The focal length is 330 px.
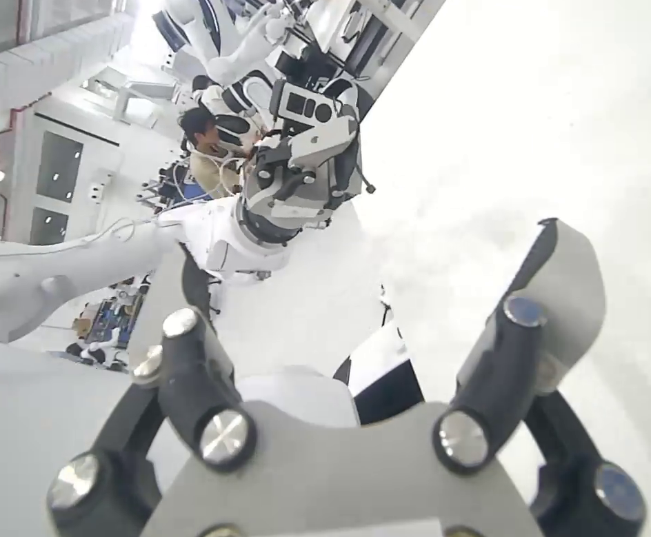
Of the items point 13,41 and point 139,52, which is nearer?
point 13,41

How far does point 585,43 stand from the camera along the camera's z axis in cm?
24.5

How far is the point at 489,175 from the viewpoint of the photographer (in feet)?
1.02

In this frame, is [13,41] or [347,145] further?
[13,41]

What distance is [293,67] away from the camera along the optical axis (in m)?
2.50

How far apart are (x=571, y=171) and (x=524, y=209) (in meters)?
0.05

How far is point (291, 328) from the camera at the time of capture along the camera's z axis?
2207 mm

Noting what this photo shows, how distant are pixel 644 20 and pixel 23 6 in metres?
6.23

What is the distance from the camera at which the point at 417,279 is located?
14.52 inches

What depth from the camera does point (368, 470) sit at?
0.217 ft

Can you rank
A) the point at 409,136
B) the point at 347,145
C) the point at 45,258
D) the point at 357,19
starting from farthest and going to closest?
the point at 357,19
the point at 45,258
the point at 409,136
the point at 347,145

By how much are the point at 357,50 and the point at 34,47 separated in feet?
15.45

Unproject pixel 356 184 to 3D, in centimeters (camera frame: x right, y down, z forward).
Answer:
(2.4, -6.2, 21.5)

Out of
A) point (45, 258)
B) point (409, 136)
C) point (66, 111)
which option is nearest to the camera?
point (409, 136)

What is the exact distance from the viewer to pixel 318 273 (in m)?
2.07

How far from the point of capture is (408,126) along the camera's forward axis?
454 mm

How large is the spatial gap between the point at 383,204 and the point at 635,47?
312mm

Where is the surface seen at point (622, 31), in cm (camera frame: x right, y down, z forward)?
(26.0, -20.7, 22.0)

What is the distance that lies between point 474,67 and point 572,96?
0.16 meters

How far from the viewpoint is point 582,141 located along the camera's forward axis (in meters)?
0.24

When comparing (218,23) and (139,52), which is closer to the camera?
(218,23)

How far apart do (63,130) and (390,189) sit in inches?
239.84

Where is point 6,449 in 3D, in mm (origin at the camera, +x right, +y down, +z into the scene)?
(-289, 161, 334)
